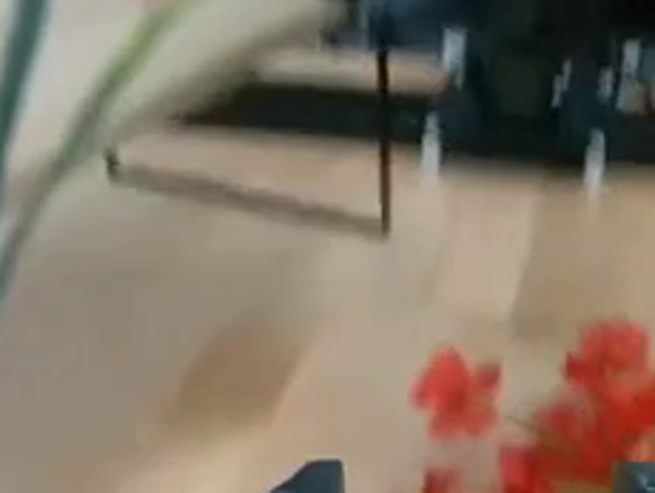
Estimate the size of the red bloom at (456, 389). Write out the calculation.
True span ≈ 3.2 cm
Edge pixels: (450, 433), (461, 354)
Span in pixels = √((461 - 450)² + (433 - 354)²) = 80 px
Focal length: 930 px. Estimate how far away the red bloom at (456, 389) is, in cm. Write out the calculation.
Depth = focal length · true span / span in pixels = 930 · 3.2 / 80 = 37.2 cm
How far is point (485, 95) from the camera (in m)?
0.634
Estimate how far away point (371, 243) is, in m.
0.540
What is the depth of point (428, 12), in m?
0.245
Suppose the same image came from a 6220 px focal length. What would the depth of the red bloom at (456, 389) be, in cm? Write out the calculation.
Depth = focal length · true span / span in pixels = 6220 · 3.2 / 80 = 248.8 cm
